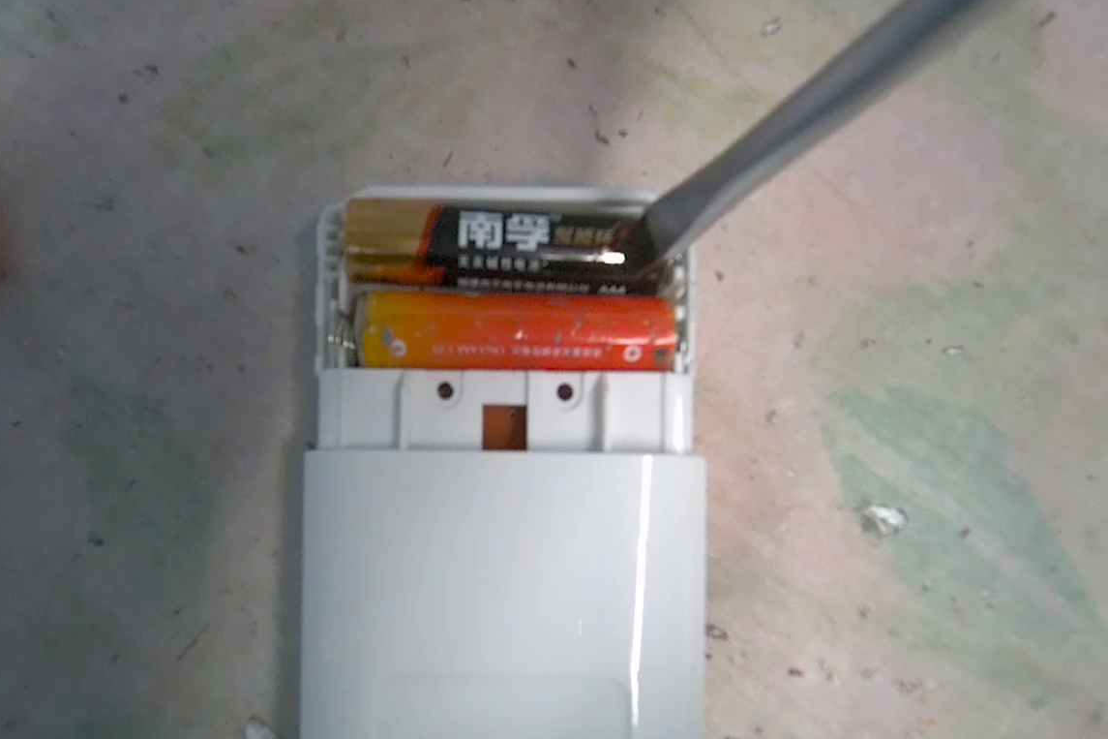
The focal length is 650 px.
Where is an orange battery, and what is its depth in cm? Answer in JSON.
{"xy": [445, 331], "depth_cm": 8.6}
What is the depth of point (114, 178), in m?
0.10
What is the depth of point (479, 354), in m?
0.09
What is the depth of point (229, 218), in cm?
10.2
